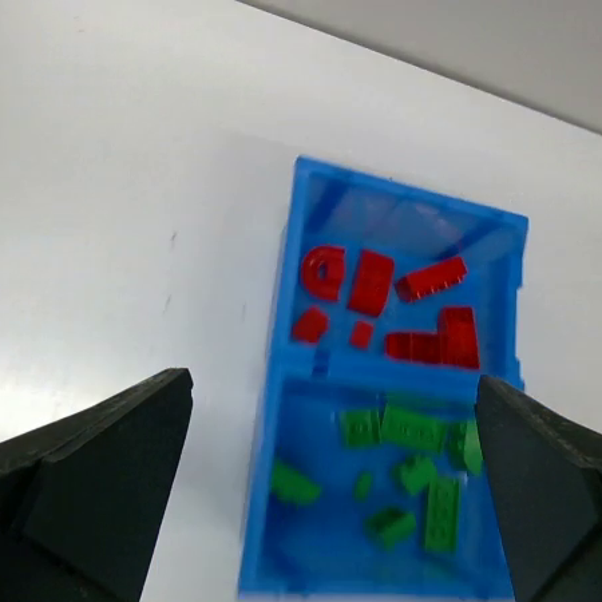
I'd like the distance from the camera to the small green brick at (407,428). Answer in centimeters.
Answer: 47.6 centimeters
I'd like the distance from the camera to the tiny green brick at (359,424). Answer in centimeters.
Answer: 46.1 centimeters
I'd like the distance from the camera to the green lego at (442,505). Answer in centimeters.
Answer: 47.6 centimeters
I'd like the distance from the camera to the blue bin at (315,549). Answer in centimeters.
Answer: 43.9 centimeters
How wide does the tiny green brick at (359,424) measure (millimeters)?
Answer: 32 millimeters
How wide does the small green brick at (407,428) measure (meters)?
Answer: 0.030 meters
